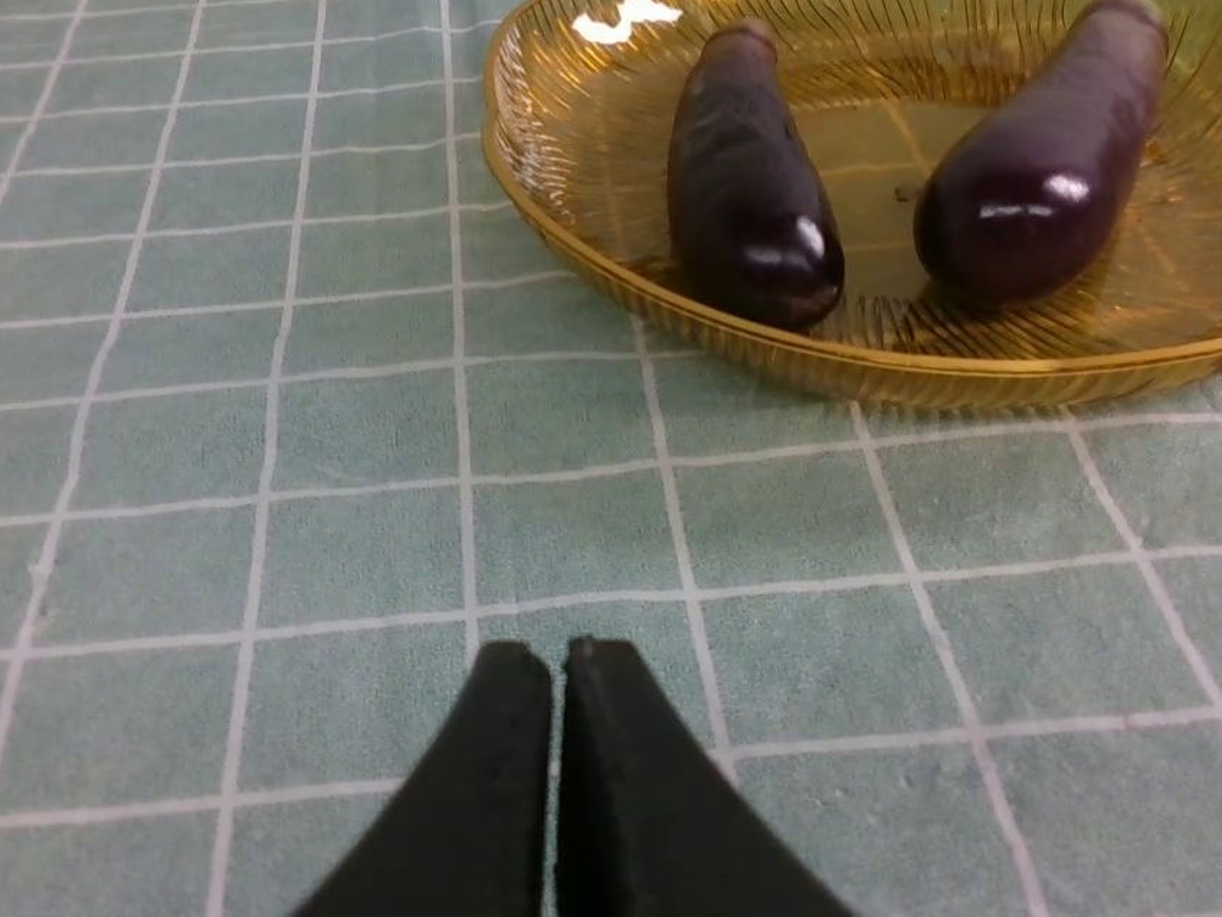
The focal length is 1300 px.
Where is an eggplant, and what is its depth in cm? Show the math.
Position in the image: (1031, 184)
Edge pixels: (1005, 101), (1123, 209)
Size in pixels = √((1123 - 1005)² + (209 - 101)²) = 160 px
Actual size ≈ 4.0 cm
Distance from the camera = focal length × actual size / size in pixels = 1300 × 4.0 / 160 = 32.5 cm
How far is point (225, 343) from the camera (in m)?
0.349
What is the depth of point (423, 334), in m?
0.346
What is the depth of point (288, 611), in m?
0.279
